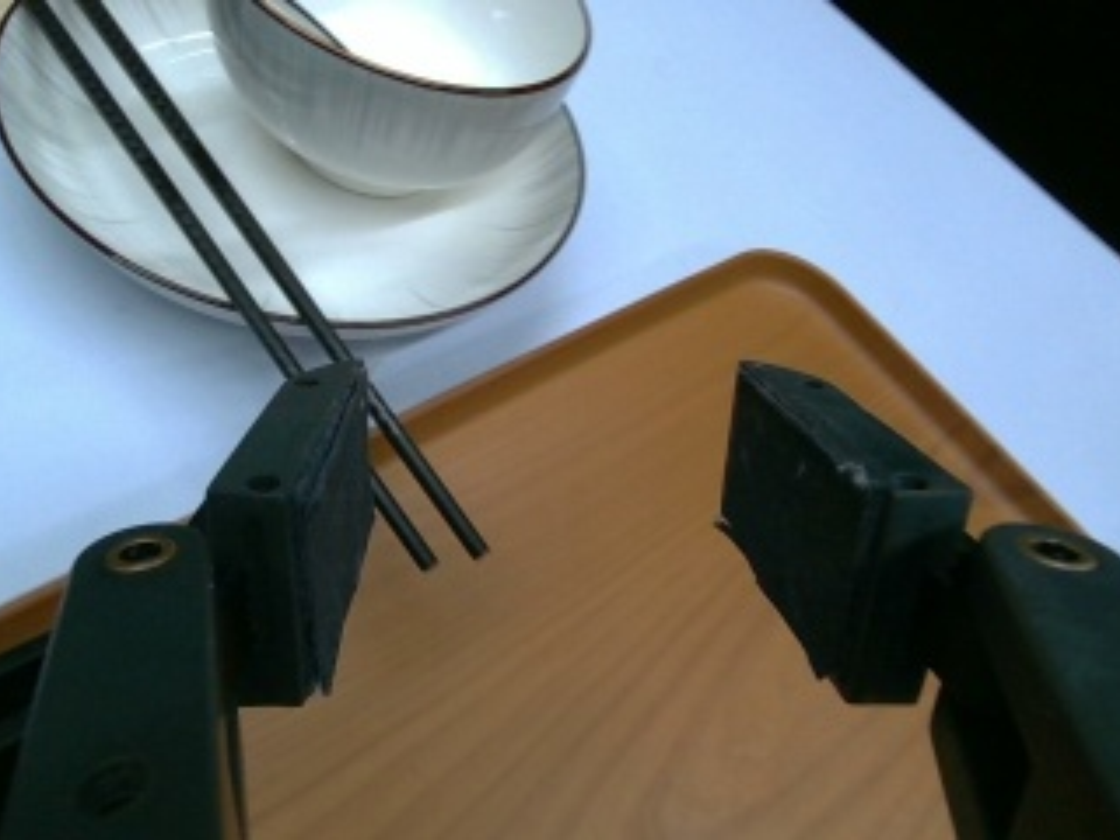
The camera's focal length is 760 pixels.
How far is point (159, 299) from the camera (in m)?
0.219
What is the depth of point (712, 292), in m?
0.287
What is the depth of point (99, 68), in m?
0.236
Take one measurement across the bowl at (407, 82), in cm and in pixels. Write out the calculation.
True size: about 8.8 cm
Opposite edges: (246, 98), (561, 98)
Size in the image = 561 - 246 = 315 px
